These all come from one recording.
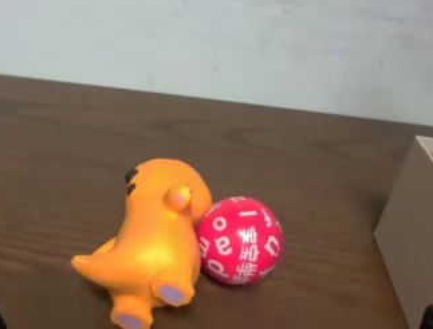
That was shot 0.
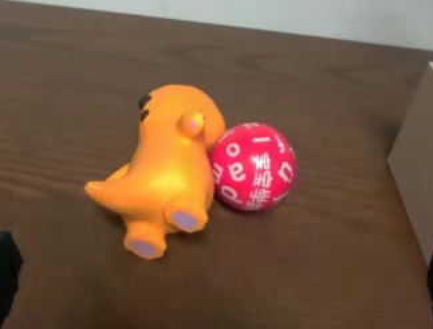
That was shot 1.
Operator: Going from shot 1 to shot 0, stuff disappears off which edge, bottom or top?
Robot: bottom
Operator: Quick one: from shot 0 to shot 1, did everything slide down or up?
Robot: up
